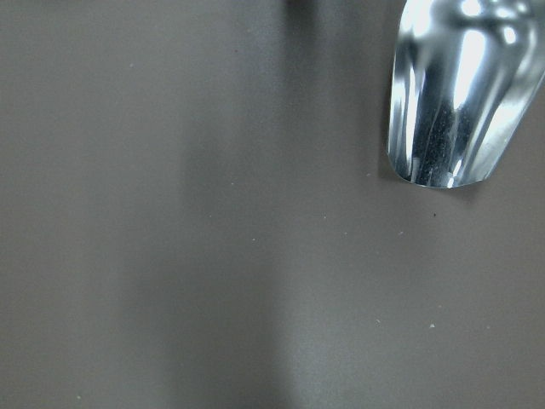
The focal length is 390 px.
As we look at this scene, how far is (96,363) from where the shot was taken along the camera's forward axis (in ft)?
0.984

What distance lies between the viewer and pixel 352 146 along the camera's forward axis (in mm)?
288

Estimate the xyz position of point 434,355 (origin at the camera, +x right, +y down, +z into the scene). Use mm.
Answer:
(117, 111, 285)

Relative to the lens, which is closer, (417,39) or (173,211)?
(417,39)

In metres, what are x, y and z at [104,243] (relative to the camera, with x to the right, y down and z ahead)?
(-0.129, 0.030, 0.299)

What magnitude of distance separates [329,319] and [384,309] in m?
0.041

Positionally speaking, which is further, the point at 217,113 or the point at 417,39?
the point at 217,113

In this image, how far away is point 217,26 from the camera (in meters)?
0.293

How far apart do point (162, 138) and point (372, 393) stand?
0.244 m

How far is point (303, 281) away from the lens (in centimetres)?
29.1

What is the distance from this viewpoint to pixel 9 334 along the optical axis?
0.304 metres

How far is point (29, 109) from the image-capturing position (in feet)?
0.990

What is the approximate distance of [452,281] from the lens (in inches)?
11.20

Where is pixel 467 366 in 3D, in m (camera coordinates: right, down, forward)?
(0.140, 0.118, 0.284)

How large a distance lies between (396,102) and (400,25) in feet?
0.174

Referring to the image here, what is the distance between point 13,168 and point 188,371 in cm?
20.6

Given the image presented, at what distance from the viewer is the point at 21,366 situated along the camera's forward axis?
0.995 ft

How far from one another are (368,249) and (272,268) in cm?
7.1

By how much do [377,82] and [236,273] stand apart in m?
0.175

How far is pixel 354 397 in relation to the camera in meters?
0.289
